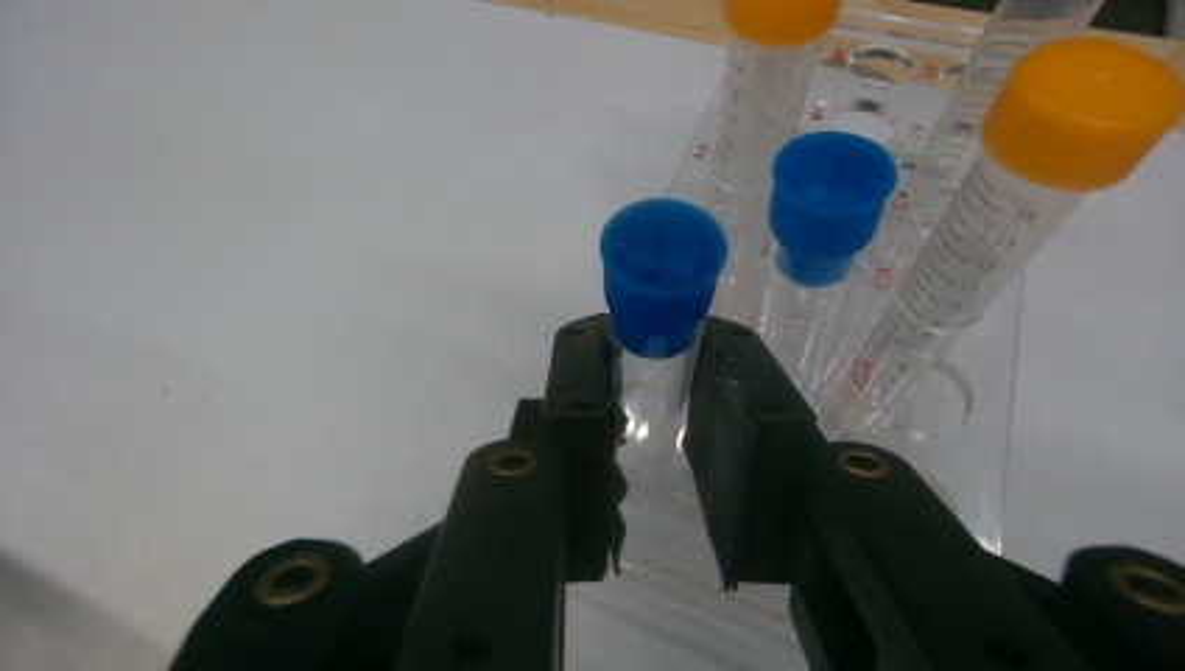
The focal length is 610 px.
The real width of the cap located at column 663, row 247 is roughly 0.5 inches.
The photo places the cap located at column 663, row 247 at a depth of 2.8 inches.
